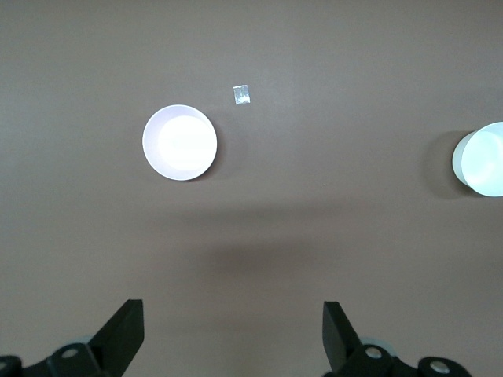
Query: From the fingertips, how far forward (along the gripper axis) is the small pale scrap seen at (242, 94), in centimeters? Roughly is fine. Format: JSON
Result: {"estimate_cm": 37}
